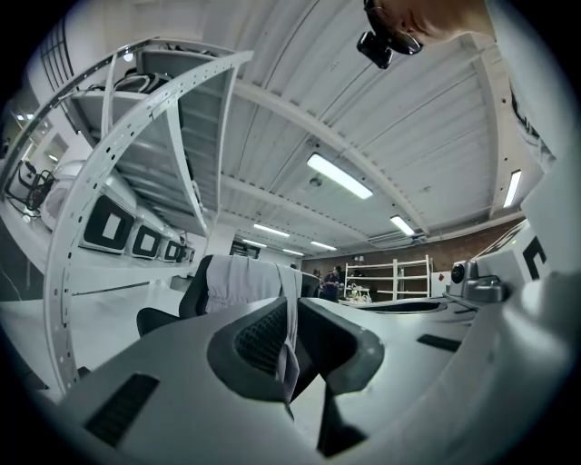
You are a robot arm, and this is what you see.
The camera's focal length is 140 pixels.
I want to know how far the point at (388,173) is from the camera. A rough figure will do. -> I'd estimate 189cm.
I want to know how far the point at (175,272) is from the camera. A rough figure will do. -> I'd estimate 67cm.
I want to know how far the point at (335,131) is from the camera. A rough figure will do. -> I'd estimate 150cm.
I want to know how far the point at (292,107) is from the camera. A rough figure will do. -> I'd estimate 123cm.
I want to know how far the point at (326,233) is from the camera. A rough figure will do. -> I'd estimate 454cm.
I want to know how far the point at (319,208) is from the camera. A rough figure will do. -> I'd estimate 338cm.
